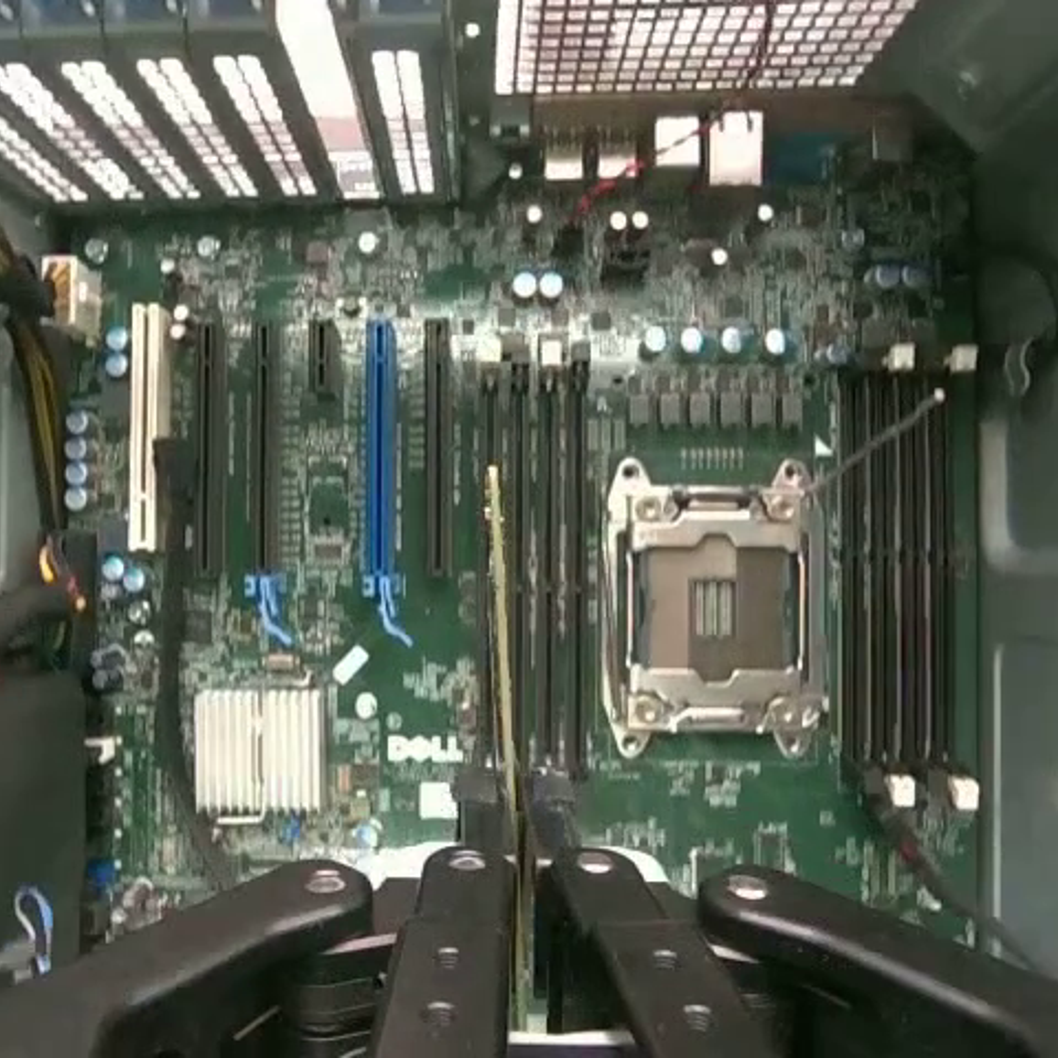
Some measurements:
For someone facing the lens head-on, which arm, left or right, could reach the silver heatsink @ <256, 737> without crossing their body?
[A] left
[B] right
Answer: B
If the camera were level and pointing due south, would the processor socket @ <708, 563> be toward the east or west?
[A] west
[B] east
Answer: A
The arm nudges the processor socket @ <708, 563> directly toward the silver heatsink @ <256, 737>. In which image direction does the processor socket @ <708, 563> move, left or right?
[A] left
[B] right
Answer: A
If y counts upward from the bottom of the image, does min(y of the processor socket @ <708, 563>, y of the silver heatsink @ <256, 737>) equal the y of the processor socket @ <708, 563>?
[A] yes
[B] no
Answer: B
